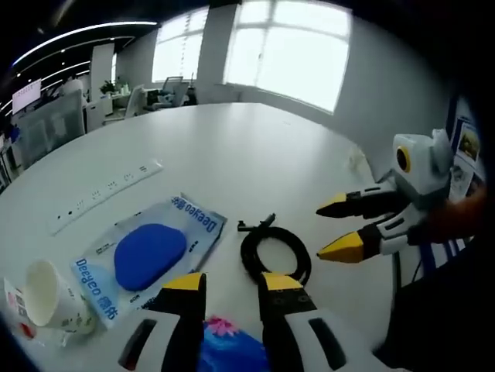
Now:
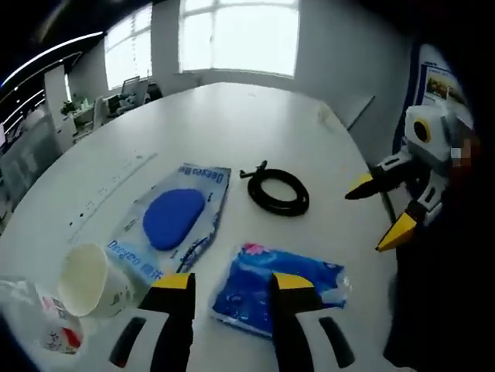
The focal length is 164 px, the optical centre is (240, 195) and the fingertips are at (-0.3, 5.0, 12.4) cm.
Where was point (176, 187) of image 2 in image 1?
[161, 222]
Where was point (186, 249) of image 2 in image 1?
[147, 298]
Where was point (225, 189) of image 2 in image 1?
[213, 241]
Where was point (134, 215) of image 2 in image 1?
[109, 239]
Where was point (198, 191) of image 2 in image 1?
[183, 234]
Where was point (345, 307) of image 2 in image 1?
out of view
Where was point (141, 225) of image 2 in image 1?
[113, 253]
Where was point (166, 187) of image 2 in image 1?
[151, 219]
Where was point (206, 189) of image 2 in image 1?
[193, 235]
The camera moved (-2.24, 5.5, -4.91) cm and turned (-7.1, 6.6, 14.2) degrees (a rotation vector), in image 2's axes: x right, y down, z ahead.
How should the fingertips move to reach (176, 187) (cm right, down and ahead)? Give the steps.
Match in image 1: (161, 222)
Lens distortion: too large to triangulate
Depth ≈ 25.4 cm
Right of the camera ≈ -10.5 cm
Down from the camera ≈ -1.2 cm
Offset = (right, down, depth) − fingertips = (-10.5, -1.2, 25.4) − (-0.3, 5.0, 12.4) = (-10.2, -6.2, 13.0) cm
Between the fingers? no
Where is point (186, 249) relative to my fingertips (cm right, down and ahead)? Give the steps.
Match in image 1: (147, 298)
Lens distortion: too large to triangulate
Depth ≈ 18.7 cm
Right of the camera ≈ -6.8 cm
Down from the camera ≈ 6.7 cm
Offset = (right, down, depth) − fingertips = (-6.8, 6.7, 18.7) − (-0.3, 5.0, 12.4) = (-6.5, 1.7, 6.3) cm
Between the fingers? no
